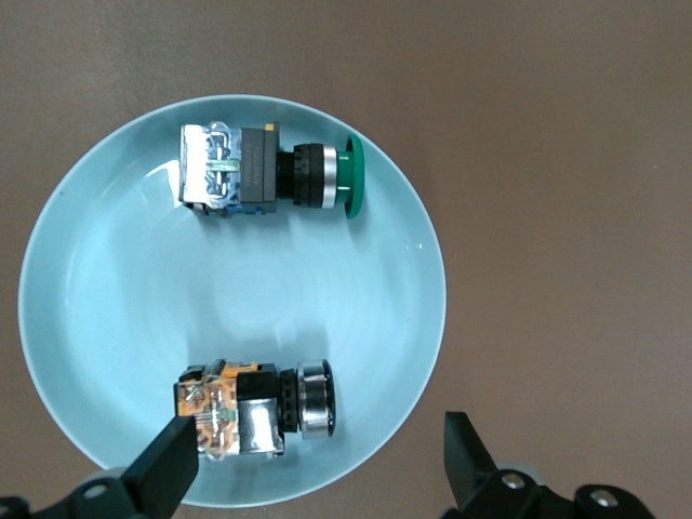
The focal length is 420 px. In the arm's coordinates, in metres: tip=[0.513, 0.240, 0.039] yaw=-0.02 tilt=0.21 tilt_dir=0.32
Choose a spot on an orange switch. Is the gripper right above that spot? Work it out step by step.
Orange switch: pixel (254, 409)
Spot straight below the gripper: (317, 406)
Gap right in the image ≈ -0.027 m
Gap up in the image ≈ 0.000 m
Image right, in the arm's axes = (cos(yaw), sin(yaw)) = (cos(-0.02), sin(-0.02)) = (1.000, -0.020)
Image up, in the arm's axes = (-sin(yaw), cos(yaw)) = (0.020, 1.000)
Move = gap right × image right + gap up × image up = -0.027 × (1.000, -0.020) + 0.000 × (0.020, 1.000) = (-0.027, 0.001) m
Target = tip + move = (0.513, 0.240) + (-0.027, 0.001) = (0.486, 0.241) m
Distance to move = √((-0.027)² + 0.001²) = 0.027 m
Lined up (within 0.02 m)? 0.027 ≥ 0.02, so no
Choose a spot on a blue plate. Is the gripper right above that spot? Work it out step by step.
Blue plate: pixel (98, 304)
Spot straight below the gripper: (317, 406)
Gap right in the image ≈ -0.095 m
Gap up in the image ≈ 0.045 m
Image right, in the arm's axes = (cos(yaw), sin(yaw)) = (cos(-0.02), sin(-0.02)) = (1.000, -0.020)
Image up, in the arm's axes = (-sin(yaw), cos(yaw)) = (0.020, 1.000)
Move = gap right × image right + gap up × image up = -0.095 × (1.000, -0.020) + 0.045 × (0.020, 1.000) = (-0.094, 0.047) m
Target = tip + move = (0.513, 0.240) + (-0.094, 0.047) = (0.419, 0.287) m
Distance to move = √((-0.094)² + 0.047²) = 0.105 m
Lined up (within 0.02 m)? 0.105 ≥ 0.02, so no
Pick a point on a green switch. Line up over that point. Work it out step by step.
Green switch: pixel (271, 172)
Spot straight below the gripper: (317, 406)
Gap right in the image ≈ -0.017 m
Gap up in the image ≈ 0.102 m
Image right, in the arm's axes = (cos(yaw), sin(yaw)) = (cos(-0.02), sin(-0.02)) = (1.000, -0.020)
Image up, in the arm's axes = (-sin(yaw), cos(yaw)) = (0.020, 1.000)
Move = gap right × image right + gap up × image up = -0.017 × (1.000, -0.020) + 0.102 × (0.020, 1.000) = (-0.015, 0.102) m
Target = tip + move = (0.513, 0.240) + (-0.015, 0.102) = (0.498, 0.342) m
Distance to move = √((-0.015)² + 0.102²) = 0.103 m
Lined up already (within 0.02 m)? 0.103 ≥ 0.02, so no
